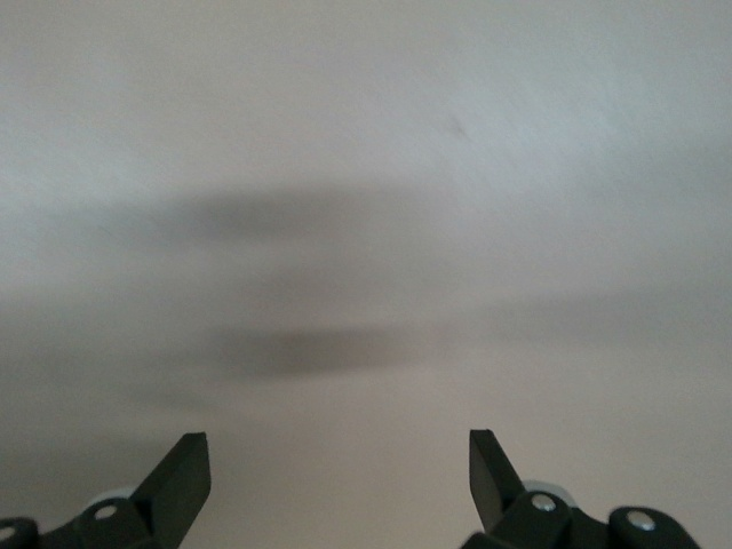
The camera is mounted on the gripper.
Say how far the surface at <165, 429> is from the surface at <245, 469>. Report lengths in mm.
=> 64 mm
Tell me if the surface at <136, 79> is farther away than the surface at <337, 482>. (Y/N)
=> N
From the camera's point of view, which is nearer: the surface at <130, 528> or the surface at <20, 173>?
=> the surface at <130, 528>
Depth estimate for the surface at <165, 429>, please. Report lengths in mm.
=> 315 mm
